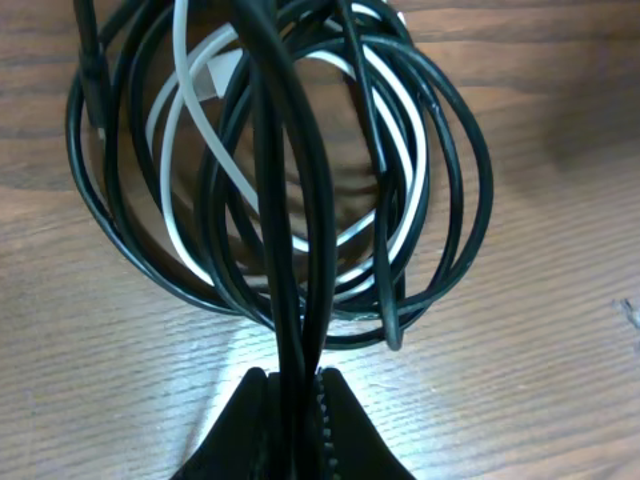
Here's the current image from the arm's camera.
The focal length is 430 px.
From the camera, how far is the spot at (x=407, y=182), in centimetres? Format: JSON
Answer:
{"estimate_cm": 16.6}
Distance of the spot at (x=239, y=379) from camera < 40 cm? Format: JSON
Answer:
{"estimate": true}
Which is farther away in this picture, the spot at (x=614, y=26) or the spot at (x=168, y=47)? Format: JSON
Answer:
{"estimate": "spot at (x=614, y=26)"}
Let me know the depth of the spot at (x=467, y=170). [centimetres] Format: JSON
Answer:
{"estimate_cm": 18.3}
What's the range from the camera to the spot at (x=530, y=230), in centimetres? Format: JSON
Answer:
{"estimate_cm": 19.3}
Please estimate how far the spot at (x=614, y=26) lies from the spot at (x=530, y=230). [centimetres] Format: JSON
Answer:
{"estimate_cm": 9.2}
